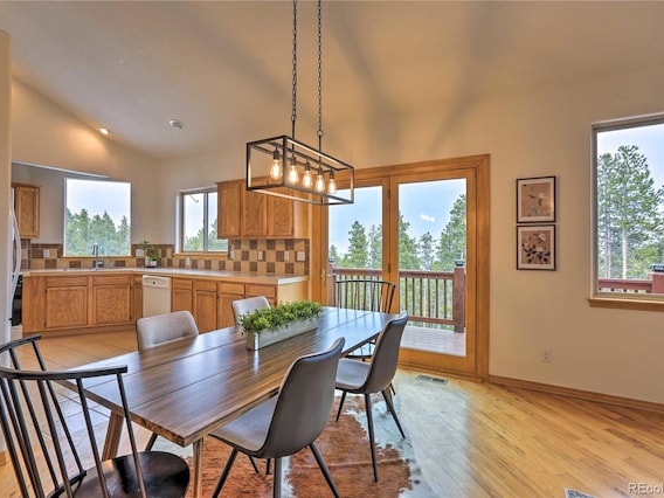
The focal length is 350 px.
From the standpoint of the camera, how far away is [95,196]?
553 centimetres

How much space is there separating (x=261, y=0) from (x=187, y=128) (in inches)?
94.8

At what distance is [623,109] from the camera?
9.27 ft

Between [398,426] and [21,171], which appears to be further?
[21,171]

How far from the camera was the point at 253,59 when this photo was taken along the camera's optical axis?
3.32 m

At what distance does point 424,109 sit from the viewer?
3.54 metres

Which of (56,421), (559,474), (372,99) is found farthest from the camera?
(372,99)

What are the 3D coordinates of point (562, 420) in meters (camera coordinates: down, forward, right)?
(1.27, 2.59, 1.71)

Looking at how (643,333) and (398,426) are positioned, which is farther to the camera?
(643,333)

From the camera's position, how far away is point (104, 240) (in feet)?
18.4

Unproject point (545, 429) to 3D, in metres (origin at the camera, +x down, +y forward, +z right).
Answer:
(1.27, 2.45, 1.50)

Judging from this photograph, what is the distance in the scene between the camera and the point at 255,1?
9.03ft

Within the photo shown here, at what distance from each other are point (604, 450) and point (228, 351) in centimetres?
241

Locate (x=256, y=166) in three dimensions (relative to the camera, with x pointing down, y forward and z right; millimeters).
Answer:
(-1109, 4661, -1018)

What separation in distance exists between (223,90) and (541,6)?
301 centimetres

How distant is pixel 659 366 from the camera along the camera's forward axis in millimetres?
2716

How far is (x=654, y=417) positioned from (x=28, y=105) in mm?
7263

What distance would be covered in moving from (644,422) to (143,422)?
3.31 metres

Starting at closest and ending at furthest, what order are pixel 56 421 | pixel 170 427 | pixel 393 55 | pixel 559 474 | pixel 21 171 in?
1. pixel 170 427
2. pixel 559 474
3. pixel 56 421
4. pixel 393 55
5. pixel 21 171

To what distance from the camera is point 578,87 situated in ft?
9.68

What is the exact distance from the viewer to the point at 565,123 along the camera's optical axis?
3.00 meters

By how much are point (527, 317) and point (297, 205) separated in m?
2.69

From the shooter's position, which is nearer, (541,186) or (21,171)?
(541,186)
